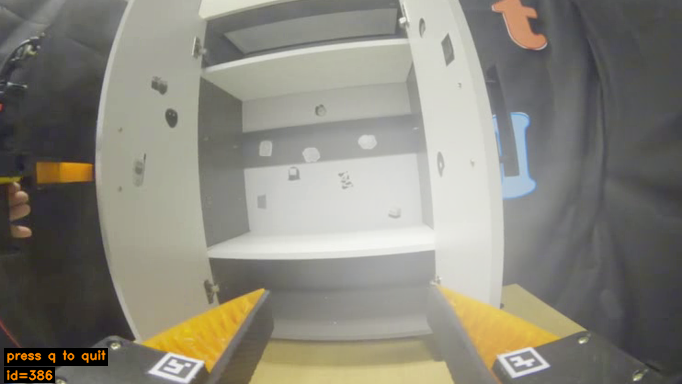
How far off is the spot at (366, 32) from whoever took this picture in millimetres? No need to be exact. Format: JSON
{"value_mm": 712}
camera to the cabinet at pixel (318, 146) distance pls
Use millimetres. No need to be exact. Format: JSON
{"value_mm": 833}
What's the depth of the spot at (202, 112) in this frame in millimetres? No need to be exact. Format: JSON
{"value_mm": 597}
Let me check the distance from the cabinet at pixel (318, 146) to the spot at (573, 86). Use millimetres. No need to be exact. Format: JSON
{"value_mm": 920}
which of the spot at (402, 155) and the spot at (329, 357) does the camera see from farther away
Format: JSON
{"value": "spot at (402, 155)"}
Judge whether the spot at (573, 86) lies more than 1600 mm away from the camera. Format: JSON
{"value": false}
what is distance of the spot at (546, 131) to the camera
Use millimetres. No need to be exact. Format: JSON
{"value_mm": 784}
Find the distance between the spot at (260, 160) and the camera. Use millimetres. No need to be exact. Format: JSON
{"value_mm": 855}
